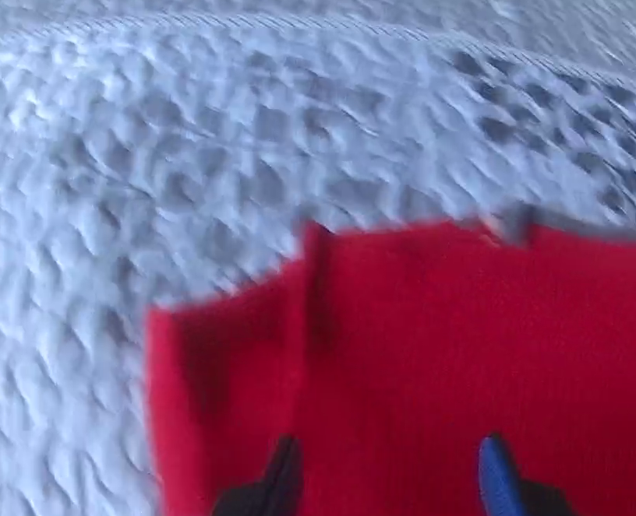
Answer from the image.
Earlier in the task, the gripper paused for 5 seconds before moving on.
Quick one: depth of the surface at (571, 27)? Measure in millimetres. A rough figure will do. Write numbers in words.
Three hundred twenty-eight millimetres.
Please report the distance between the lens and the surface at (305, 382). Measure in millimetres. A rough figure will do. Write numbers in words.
One hundred eighty-three millimetres.
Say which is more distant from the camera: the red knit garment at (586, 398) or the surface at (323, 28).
The surface at (323, 28).
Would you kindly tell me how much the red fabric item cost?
I can't tell from the photo.
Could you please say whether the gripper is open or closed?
The gripper is open.
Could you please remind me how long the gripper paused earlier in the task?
The gripper paused for 5 seconds.
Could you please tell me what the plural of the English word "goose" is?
The plural of "goose" is "geese".
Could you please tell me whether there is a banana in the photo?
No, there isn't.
